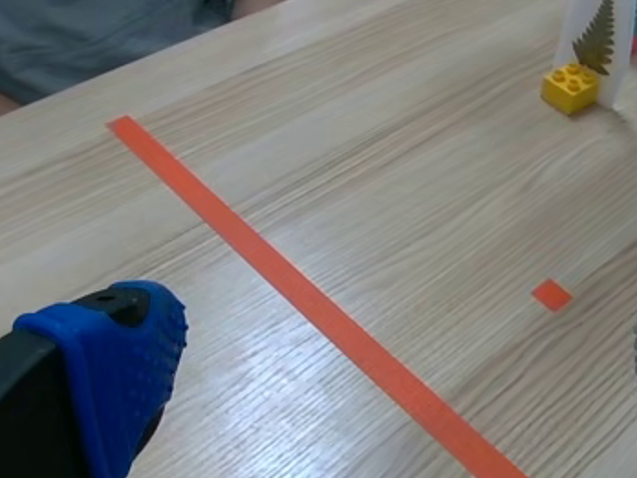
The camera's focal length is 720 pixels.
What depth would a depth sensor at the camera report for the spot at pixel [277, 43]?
64.5 centimeters
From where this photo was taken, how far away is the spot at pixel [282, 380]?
39.8 centimeters
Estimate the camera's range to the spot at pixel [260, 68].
61.8 centimeters
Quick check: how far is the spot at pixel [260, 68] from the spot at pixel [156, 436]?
34.8 centimeters
